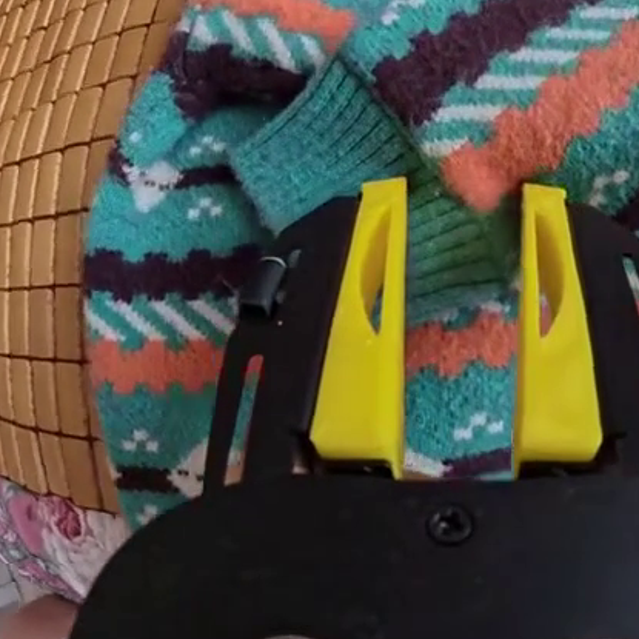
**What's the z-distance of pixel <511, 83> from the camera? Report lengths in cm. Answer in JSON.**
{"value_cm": 11.3}

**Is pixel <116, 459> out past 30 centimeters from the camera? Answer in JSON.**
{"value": false}

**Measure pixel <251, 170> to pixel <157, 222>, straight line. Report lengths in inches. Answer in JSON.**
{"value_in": 1.8}

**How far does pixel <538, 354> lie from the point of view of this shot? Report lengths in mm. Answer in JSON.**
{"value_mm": 72}

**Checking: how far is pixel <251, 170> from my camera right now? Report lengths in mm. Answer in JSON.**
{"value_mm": 157}

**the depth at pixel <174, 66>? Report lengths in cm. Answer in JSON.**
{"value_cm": 15.9}

